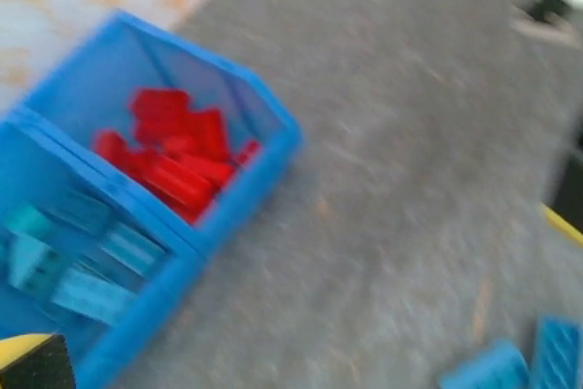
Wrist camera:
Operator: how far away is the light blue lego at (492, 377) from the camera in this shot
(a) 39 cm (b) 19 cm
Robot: a
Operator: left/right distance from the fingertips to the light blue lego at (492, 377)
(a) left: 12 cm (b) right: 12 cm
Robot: b
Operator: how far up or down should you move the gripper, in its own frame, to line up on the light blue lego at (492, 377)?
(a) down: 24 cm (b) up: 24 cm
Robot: a
